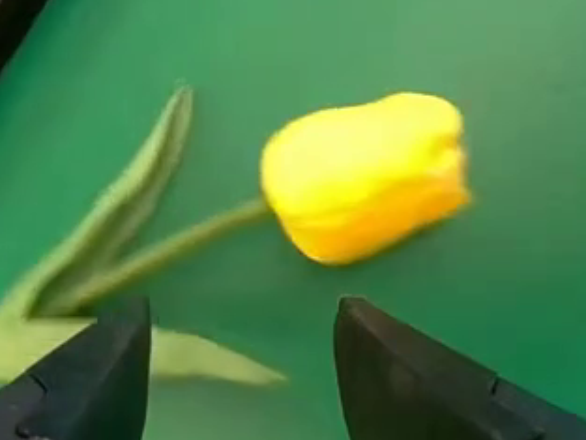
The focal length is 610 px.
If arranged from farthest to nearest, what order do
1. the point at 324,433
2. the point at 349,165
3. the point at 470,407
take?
the point at 324,433, the point at 349,165, the point at 470,407

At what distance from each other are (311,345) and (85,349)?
10.0 centimetres

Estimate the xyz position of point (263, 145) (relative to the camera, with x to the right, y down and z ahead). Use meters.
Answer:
(-0.009, -0.022, 0.176)

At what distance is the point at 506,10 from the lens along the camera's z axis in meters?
0.171

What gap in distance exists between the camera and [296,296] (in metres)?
0.172

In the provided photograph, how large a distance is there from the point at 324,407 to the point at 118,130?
0.101m

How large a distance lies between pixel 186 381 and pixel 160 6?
113 mm

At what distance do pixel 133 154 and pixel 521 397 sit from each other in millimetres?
135

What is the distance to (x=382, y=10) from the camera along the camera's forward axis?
0.573ft

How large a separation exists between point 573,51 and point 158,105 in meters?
0.113

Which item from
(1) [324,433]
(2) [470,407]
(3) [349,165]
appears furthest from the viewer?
(1) [324,433]

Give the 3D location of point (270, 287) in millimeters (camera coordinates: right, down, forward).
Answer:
(-7, 19, 173)

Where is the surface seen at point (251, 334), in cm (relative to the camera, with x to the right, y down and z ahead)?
(-1.2, 3.2, 17.3)

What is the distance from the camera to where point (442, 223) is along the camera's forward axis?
170mm

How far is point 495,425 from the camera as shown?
67mm

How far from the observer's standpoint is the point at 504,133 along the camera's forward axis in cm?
17.0

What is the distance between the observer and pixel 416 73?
173 mm

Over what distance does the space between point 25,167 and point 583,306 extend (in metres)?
0.163

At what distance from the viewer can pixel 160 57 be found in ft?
0.592

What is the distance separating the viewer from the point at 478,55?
0.562ft

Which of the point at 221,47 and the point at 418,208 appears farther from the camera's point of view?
the point at 221,47

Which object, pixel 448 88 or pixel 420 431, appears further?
pixel 448 88

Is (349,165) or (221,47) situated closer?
(349,165)
